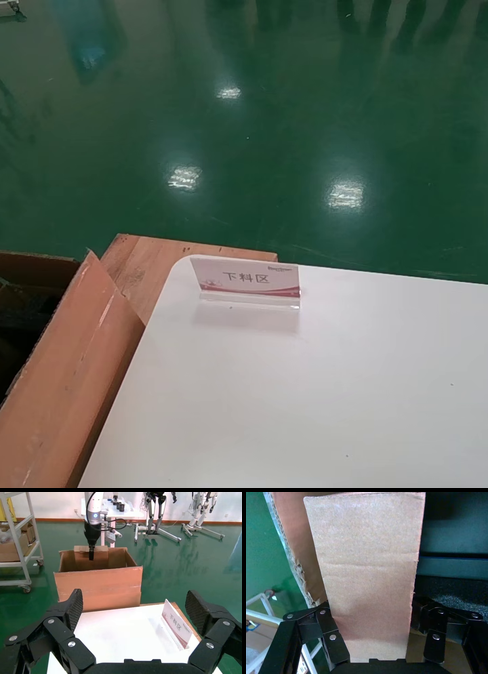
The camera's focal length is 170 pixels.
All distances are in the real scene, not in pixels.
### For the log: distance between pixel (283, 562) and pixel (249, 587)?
Approx. 0.91 metres.

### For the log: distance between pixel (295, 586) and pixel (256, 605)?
Approx. 0.63 metres.

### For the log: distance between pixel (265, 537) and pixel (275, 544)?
Approx. 0.11 metres.

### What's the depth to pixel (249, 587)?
Approx. 2.08 metres.

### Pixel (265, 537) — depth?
Approx. 1.48 metres.

